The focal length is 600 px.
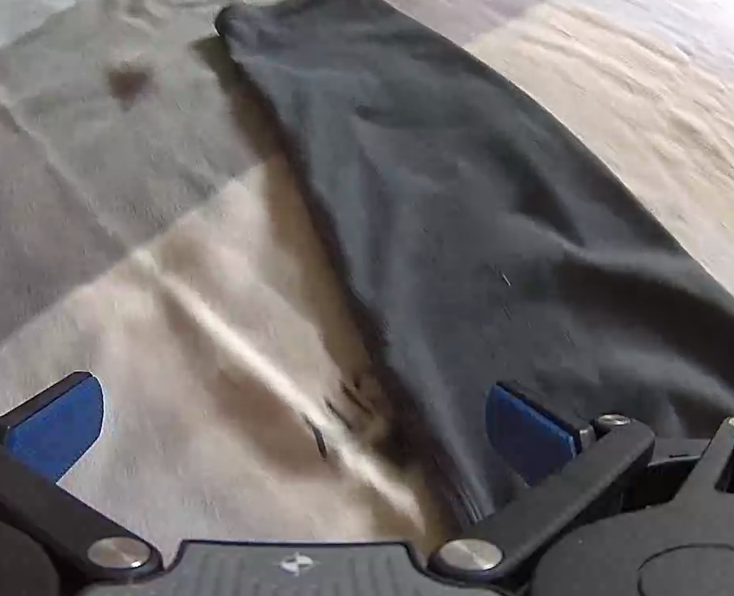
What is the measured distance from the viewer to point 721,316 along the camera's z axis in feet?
0.684

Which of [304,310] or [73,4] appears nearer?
[304,310]

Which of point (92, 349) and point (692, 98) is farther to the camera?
point (692, 98)

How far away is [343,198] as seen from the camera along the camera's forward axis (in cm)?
23.3

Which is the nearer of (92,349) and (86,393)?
(86,393)

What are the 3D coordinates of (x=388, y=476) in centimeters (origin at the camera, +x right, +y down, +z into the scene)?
(0.7, 5.5, 18.0)

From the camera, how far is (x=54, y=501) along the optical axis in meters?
0.065

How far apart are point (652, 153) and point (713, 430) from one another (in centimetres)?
14.7

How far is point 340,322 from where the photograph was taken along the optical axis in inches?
8.22

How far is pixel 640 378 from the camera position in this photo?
197mm

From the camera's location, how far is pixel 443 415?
0.612ft

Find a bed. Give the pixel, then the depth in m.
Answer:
[678, 30], 0.345 m

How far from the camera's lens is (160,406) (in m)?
0.188

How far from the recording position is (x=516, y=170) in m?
0.251

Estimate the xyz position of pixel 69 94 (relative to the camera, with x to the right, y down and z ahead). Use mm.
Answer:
(-163, -111, 286)

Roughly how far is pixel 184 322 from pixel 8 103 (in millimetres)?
198

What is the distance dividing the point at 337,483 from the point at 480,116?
179mm
